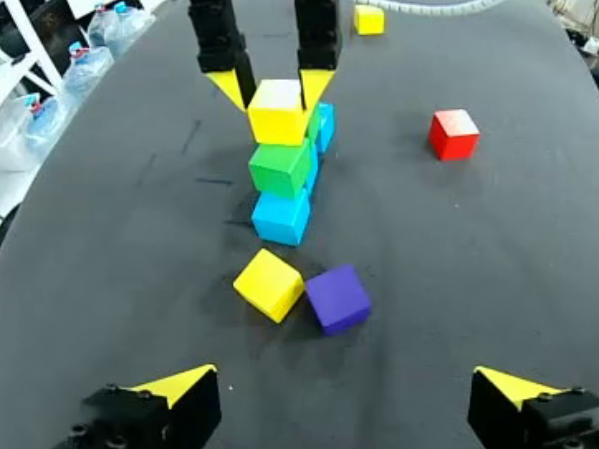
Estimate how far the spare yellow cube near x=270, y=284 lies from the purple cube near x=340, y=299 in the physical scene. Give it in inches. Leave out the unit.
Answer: 1.7
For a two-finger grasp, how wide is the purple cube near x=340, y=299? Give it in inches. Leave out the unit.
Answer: 1.3
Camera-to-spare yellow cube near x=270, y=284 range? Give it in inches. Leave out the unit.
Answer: 8.0
